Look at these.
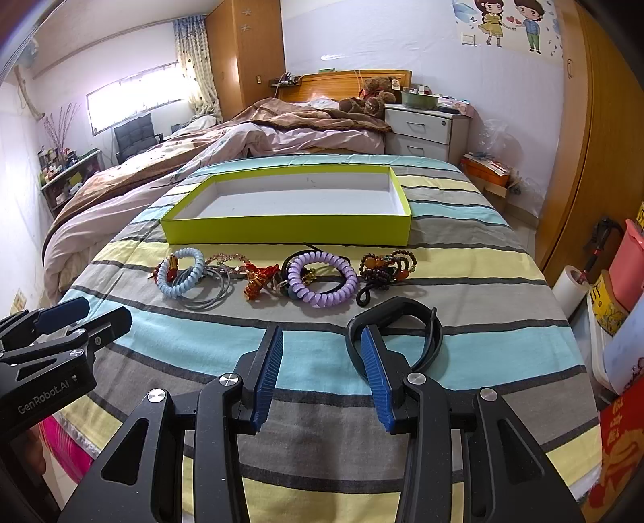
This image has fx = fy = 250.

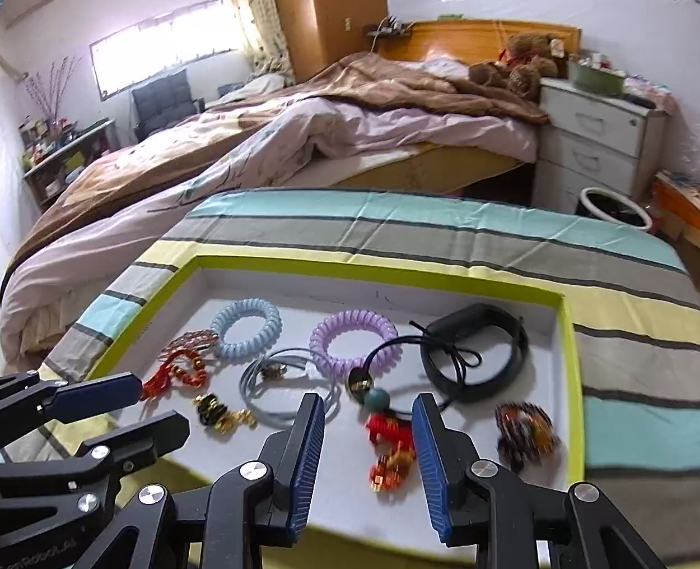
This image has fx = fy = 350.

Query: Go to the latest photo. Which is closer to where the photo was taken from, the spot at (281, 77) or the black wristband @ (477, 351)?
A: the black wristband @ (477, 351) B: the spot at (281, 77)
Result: A: the black wristband @ (477, 351)
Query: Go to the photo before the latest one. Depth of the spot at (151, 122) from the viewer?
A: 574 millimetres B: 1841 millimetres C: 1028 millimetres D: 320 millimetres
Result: B: 1841 millimetres
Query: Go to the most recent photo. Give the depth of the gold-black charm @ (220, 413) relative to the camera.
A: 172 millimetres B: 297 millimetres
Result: A: 172 millimetres
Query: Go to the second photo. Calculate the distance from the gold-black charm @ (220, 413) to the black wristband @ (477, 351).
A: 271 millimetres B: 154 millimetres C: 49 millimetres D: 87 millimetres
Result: B: 154 millimetres
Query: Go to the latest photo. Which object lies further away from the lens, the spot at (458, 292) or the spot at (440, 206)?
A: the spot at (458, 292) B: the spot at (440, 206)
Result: B: the spot at (440, 206)
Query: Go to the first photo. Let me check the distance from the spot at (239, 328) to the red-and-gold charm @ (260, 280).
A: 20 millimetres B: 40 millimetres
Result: B: 40 millimetres
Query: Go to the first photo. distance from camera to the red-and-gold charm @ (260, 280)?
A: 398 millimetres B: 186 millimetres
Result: B: 186 millimetres
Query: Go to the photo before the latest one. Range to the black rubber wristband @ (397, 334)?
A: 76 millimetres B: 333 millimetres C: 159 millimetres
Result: C: 159 millimetres
